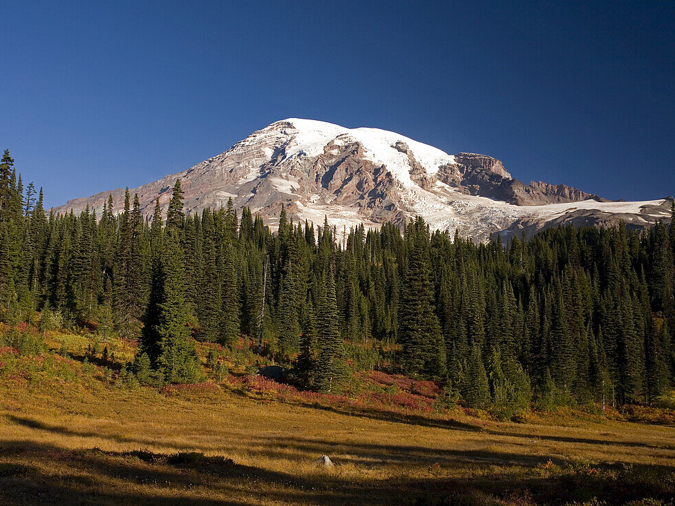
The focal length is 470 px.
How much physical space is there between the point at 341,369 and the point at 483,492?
1597 inches

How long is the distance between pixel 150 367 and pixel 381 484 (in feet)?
131

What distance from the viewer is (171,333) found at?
5356cm

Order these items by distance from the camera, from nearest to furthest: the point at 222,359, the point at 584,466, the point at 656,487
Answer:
the point at 656,487
the point at 584,466
the point at 222,359

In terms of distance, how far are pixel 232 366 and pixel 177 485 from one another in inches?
1871

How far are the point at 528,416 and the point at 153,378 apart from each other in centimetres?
4745

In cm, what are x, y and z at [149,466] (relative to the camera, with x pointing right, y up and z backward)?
(-844, -963, -2126)

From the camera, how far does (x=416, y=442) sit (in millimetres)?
35991

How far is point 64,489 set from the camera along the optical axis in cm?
1651

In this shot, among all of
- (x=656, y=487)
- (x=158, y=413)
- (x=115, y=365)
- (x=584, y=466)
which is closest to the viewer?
(x=656, y=487)

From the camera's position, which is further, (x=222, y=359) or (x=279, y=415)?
(x=222, y=359)

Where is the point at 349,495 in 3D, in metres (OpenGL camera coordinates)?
(0.47, -9.66, -18.79)

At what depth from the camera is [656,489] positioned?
60.1ft

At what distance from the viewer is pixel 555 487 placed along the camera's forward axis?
1990 centimetres

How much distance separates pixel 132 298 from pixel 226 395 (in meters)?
33.7

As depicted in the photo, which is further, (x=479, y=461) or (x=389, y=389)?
(x=389, y=389)

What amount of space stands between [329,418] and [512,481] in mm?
26357

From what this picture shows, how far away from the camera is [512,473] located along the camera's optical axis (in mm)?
23915

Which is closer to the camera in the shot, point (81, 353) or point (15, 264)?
point (81, 353)

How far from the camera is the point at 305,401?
53260mm

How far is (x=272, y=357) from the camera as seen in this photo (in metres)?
74.0

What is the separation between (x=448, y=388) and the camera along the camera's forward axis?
210 ft

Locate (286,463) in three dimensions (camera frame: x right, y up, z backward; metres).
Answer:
(-2.65, -10.95, -24.52)
